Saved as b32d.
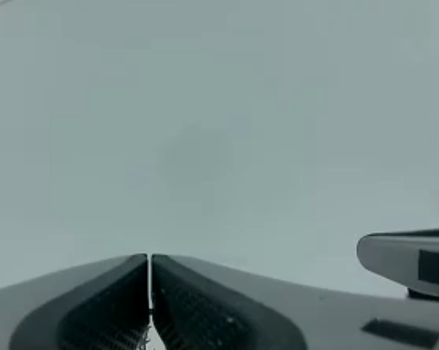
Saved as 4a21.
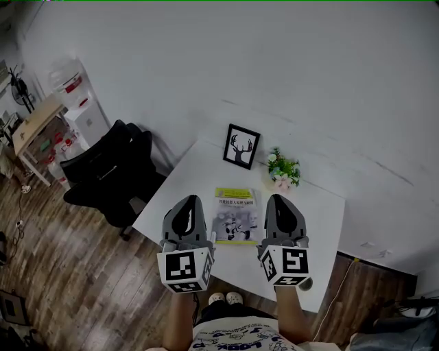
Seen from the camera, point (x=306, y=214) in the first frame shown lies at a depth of 62cm.
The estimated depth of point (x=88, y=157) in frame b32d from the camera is 60cm.
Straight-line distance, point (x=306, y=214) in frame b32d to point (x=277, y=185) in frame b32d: 10cm.
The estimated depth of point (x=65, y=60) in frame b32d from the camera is 65cm.
